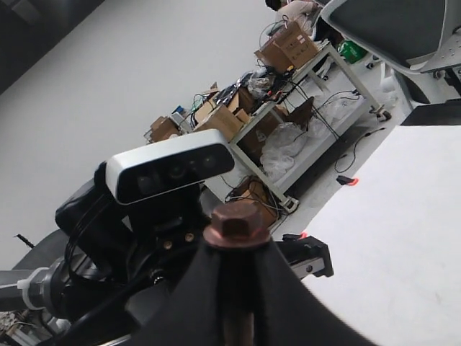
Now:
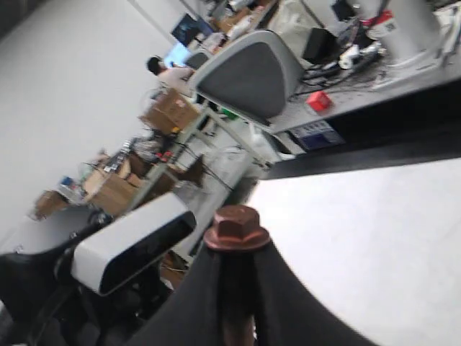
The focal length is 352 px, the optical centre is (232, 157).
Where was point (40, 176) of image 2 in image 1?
[157, 102]
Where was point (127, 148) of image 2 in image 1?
[239, 83]
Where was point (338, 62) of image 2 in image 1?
out of view
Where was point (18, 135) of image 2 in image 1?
[141, 61]
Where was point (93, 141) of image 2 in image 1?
[205, 74]
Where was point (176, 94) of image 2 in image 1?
[297, 29]
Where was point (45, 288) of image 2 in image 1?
moved
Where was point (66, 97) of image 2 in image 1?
[185, 28]
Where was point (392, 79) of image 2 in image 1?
out of view
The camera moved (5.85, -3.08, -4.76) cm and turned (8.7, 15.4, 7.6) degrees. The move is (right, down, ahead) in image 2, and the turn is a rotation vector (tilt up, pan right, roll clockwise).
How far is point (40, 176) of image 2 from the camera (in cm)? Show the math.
Match in image 1: (157, 102)
Lens distortion: small
Without the rotation = (157, 102) rotated by (-8.7, -15.4, -7.6) degrees = (47, 171)
Disparity in x = 47 - 40 = 7 px, too small to triangulate
Estimated depth ~ 259.7 cm
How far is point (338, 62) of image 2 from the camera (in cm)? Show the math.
Match in image 1: out of view, so can't triangulate
Estimated depth ~ 75.3 cm
